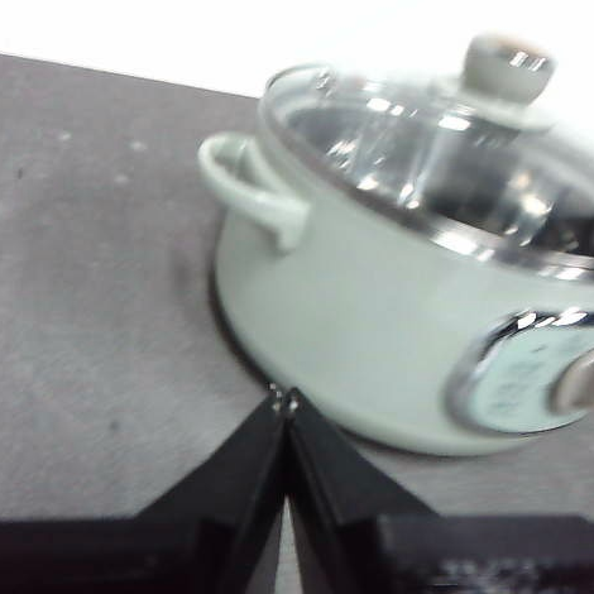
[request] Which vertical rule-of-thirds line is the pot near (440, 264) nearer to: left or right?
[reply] right
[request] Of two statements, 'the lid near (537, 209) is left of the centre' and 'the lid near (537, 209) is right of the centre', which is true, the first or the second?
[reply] the second
